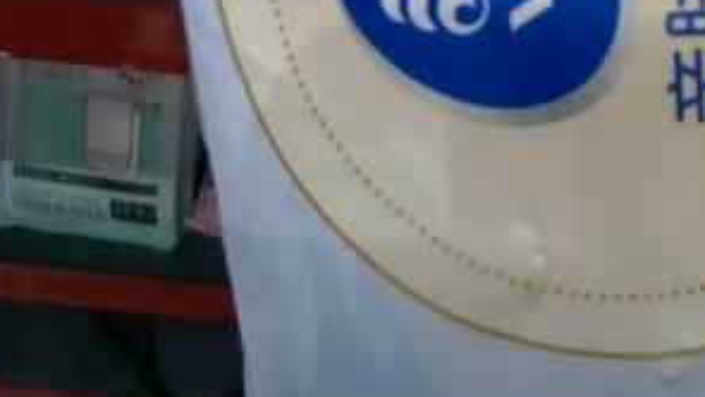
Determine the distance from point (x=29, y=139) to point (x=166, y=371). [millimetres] It comes to 433 mm.
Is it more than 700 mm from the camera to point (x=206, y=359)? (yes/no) yes
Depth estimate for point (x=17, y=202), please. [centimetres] Approximately 82.9 cm.
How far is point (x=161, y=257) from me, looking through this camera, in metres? Around 0.812 m.
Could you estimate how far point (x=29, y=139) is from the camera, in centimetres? I'd say 81.6 cm.
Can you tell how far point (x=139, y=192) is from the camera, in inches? Its depth is about 31.4 in.
